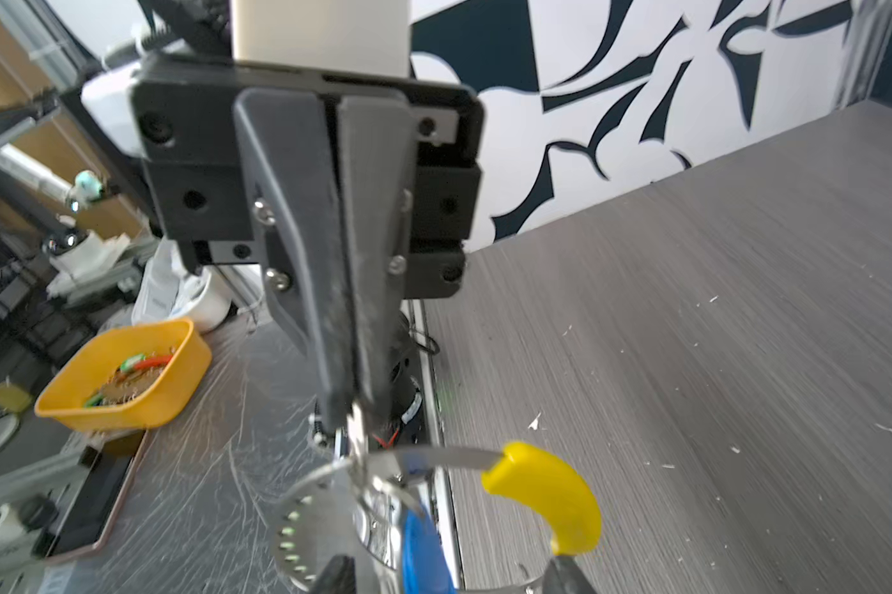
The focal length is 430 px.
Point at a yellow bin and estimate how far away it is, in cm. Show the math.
Position in the image: (98, 359)
Endpoints: (42, 390), (207, 367)
Size in pixels = √((207 - 42)² + (390 - 367)²) = 167 px
Actual size ≈ 25.6 cm
Depth = focal length × actual size / size in pixels = 430 × 25.6 / 167 = 65.9 cm
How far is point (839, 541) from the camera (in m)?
0.314
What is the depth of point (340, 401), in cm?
8.3
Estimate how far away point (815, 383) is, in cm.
39.2
